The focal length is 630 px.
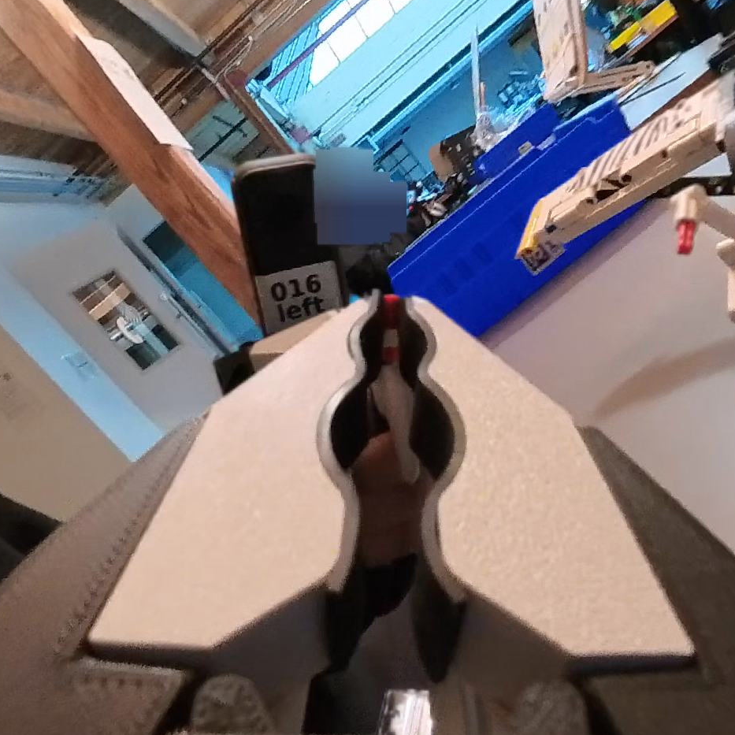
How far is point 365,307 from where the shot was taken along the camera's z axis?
0.408ft

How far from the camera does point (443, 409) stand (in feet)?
0.322

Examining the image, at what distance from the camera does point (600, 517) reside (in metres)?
0.078

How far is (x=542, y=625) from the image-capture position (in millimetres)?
66

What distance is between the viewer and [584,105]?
2.133m

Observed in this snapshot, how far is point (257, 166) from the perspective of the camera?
281 millimetres
